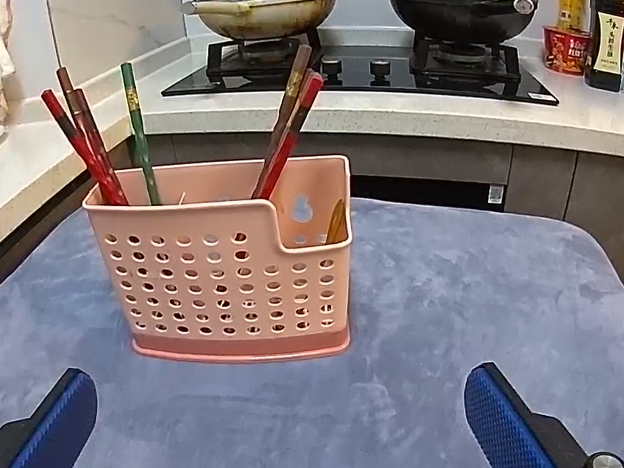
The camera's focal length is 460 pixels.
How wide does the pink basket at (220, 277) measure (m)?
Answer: 0.179
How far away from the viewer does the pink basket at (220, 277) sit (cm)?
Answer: 32.1
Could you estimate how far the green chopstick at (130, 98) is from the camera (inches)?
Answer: 12.7
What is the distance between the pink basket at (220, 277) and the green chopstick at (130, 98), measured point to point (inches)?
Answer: 6.0
